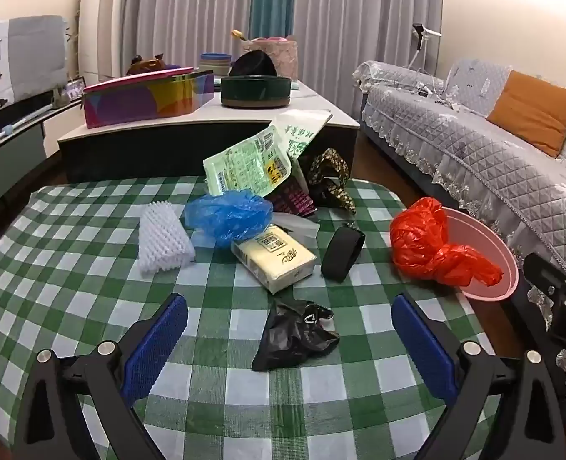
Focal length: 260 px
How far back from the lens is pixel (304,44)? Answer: 167.4 cm
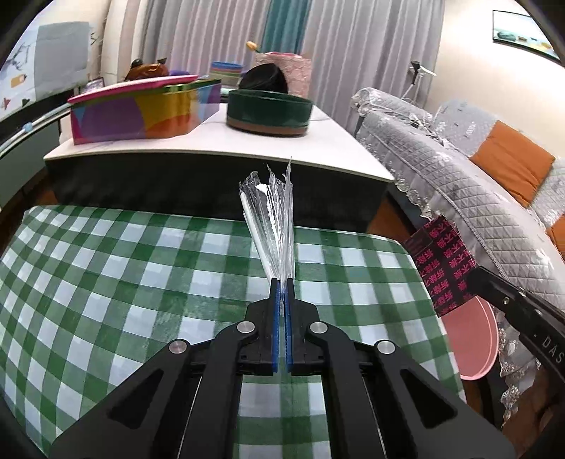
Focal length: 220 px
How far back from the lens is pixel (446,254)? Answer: 14.2 cm
